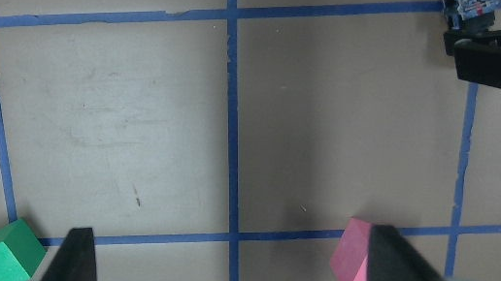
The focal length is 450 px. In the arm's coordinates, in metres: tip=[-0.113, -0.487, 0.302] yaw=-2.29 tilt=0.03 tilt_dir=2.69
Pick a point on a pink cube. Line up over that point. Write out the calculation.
Pink cube: at (349, 262)
Going straight down, the gripper lands at: (213, 92)
Error right in the image ≈ 0.135 m
Error up in the image ≈ -0.171 m
Image right, in the arm's axes = (cos(yaw), sin(yaw)) = (cos(-2.29), sin(-2.29)) = (-0.659, -0.752)
Image up, in the arm's axes = (-sin(yaw), cos(yaw)) = (0.752, -0.659)
Move = error right × image right + error up × image up = 0.135 × (-0.659, -0.752) + (-0.171) × (0.752, -0.659) = (-0.218, 0.011) m
Goal = tip + move = (-0.113, -0.487) + (-0.218, 0.011) = (-0.331, -0.476) m
Distance to move = √((-0.218)² + 0.011²) = 0.218 m
Lined up to begin with (within 0.02 m)? 0.218 ≥ 0.02, so no
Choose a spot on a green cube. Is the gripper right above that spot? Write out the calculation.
Green cube: at (6, 260)
Going straight down, the gripper lands at: (213, 92)
Error right in the image ≈ -0.208 m
Error up in the image ≈ -0.157 m
Image right, in the arm's axes = (cos(yaw), sin(yaw)) = (cos(-2.29), sin(-2.29)) = (-0.659, -0.752)
Image up, in the arm's axes = (-sin(yaw), cos(yaw)) = (0.752, -0.659)
Move = error right × image right + error up × image up = -0.208 × (-0.659, -0.752) + (-0.157) × (0.752, -0.659) = (0.019, 0.260) m
Goal = tip + move = (-0.113, -0.487) + (0.019, 0.260) = (-0.094, -0.227) m
Distance to move = √(0.019² + 0.260²) = 0.261 m
Lined up (within 0.02 m)? 0.261 ≥ 0.02, so no
